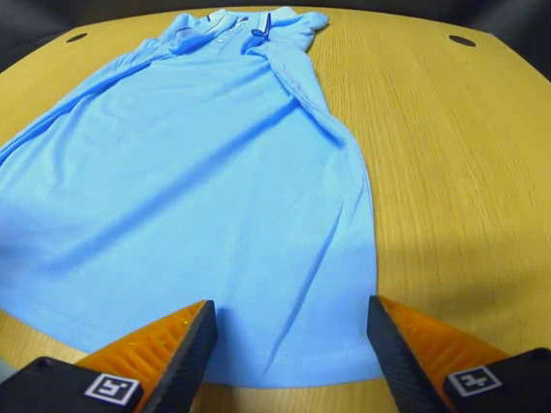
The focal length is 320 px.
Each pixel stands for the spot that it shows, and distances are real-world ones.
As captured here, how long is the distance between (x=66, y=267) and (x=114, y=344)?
0.308 ft

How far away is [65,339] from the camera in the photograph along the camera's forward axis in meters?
0.134

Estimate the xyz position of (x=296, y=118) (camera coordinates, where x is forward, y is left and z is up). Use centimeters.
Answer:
(25.3, -1.8, 8.4)

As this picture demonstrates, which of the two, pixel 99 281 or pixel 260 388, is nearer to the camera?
pixel 260 388

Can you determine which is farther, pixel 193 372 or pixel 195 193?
pixel 195 193

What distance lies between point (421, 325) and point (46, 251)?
22.2 cm

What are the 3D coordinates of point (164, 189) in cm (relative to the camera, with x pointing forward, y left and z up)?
(20.1, 7.5, 1.2)

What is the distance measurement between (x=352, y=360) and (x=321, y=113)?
0.203 m

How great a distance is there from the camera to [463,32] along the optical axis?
471 mm

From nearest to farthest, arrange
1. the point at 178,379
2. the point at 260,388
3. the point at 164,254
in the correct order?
the point at 178,379, the point at 260,388, the point at 164,254

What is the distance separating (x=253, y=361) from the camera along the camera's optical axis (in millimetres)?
136

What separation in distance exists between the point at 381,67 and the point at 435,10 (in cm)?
44.0

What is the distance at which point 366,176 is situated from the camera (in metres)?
0.202

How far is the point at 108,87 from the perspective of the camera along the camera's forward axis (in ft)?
0.975

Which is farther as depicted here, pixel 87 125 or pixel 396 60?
pixel 396 60

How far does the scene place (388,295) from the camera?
153 millimetres

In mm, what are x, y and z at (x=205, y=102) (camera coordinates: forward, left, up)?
(269, 66, 108)

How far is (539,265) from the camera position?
15.2 cm

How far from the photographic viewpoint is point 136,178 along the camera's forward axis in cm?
21.0

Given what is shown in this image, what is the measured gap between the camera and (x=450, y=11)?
0.505m

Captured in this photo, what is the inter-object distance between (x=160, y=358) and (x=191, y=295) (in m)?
0.062

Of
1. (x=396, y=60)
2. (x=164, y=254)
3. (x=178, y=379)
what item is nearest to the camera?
(x=178, y=379)

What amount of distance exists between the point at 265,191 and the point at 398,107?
0.168m
